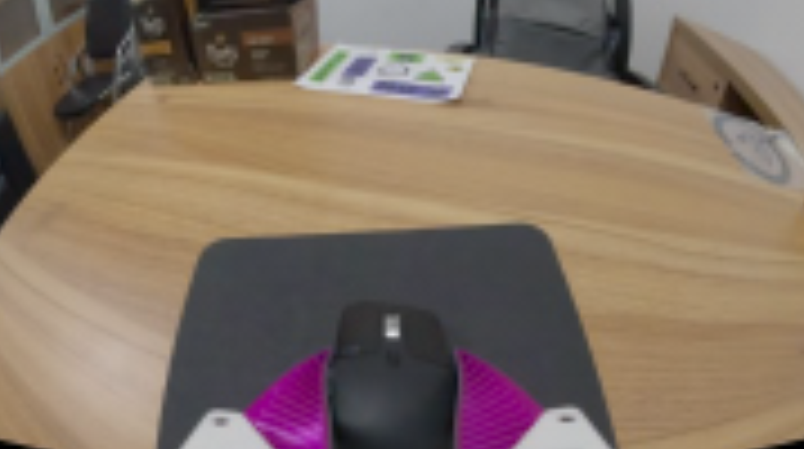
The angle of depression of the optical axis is 47°.
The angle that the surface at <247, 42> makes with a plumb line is 0°.
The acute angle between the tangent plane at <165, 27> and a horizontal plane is 89°.
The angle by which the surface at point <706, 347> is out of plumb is 90°.
